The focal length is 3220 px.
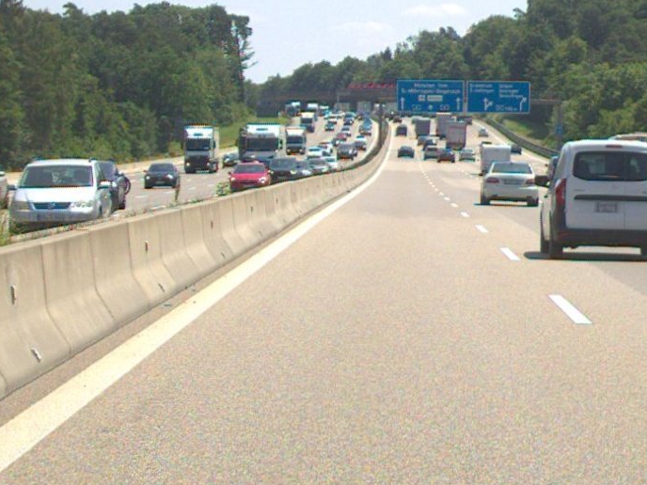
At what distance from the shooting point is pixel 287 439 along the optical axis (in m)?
16.7

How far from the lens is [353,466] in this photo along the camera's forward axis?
1533 cm

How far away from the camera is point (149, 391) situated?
19452 millimetres

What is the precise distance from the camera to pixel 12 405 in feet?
59.9

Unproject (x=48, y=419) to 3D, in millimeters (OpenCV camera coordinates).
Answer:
(-1495, 957, 17592)

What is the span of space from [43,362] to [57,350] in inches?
24.1

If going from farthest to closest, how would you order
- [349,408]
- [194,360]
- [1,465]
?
[194,360], [349,408], [1,465]

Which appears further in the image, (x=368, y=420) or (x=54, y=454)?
(x=368, y=420)

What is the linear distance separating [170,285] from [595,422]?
12.2 metres

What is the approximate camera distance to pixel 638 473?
15.2 m

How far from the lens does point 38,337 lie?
20487 millimetres

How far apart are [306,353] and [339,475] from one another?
28.0 ft

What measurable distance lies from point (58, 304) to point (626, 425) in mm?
5461

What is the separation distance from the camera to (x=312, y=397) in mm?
19454

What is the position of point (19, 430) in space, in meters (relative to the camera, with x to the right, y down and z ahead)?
(-1.57, 0.97, 16.80)

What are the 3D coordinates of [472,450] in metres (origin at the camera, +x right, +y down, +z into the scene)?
(0.75, 1.04, 16.26)

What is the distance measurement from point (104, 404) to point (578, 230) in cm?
3066

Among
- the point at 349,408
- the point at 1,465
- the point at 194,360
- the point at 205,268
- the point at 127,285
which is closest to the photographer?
the point at 1,465

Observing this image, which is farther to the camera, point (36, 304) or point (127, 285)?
point (127, 285)

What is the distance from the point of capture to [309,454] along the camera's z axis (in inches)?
626

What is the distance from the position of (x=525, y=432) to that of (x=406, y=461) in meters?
1.74

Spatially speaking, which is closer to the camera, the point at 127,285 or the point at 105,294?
the point at 105,294

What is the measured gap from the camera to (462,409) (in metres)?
18.8
